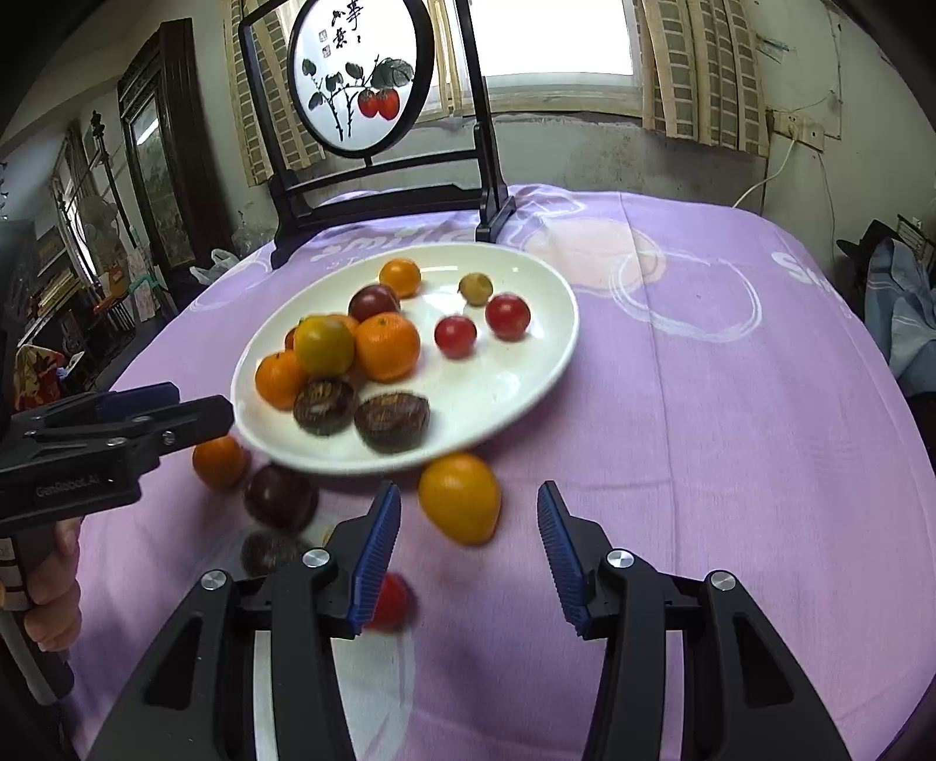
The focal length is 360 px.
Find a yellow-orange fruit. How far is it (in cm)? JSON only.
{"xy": [460, 498], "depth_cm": 14.7}
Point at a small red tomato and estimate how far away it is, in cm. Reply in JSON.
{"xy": [388, 600], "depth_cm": 12.8}
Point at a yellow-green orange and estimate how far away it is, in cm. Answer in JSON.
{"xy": [323, 345], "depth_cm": 20.0}
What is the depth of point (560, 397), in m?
0.216
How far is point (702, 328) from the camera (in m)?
0.233
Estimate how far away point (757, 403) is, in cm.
17.9
